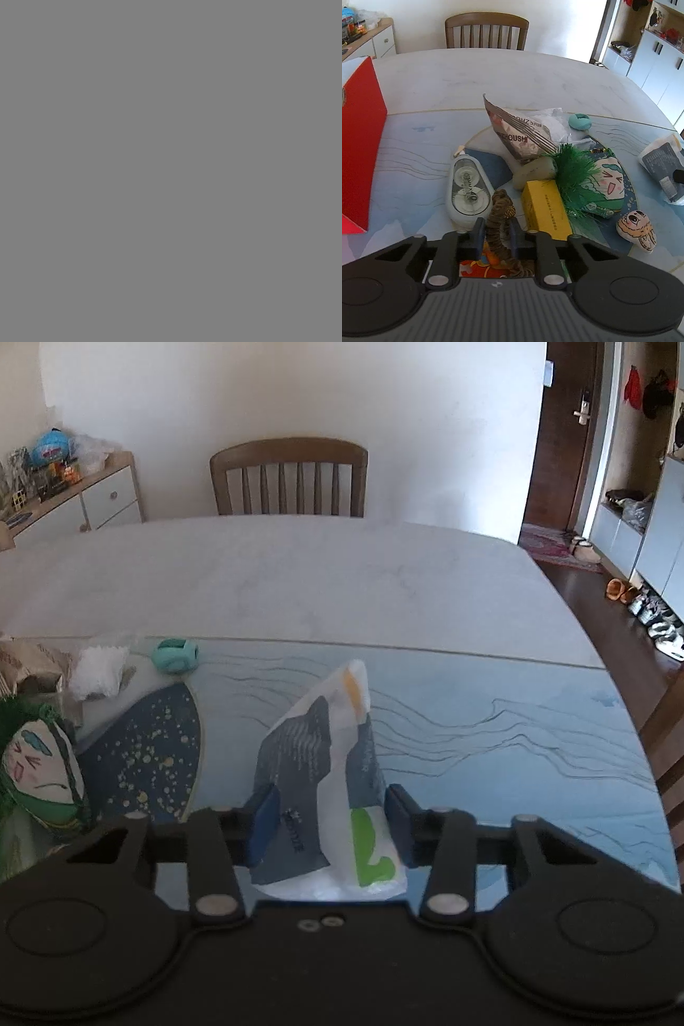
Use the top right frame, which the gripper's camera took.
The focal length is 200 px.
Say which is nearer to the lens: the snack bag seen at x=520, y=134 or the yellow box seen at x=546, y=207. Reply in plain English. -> The yellow box is closest.
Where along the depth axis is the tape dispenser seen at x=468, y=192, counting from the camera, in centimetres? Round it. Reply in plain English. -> Maybe 19 cm.
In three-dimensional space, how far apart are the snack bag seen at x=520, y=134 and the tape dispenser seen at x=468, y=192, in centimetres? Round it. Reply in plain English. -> ~8 cm
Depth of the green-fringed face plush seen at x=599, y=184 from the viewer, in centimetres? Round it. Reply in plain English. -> It's about 18 cm away.
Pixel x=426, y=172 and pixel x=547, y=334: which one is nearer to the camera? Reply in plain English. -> Pixel x=547, y=334, it seems.
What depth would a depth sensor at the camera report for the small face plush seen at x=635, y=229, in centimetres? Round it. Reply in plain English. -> Its depth is about 18 cm.
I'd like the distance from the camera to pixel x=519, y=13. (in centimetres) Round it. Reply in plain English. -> I'd say 88 cm.
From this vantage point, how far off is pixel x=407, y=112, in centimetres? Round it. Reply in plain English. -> It's 28 cm away.
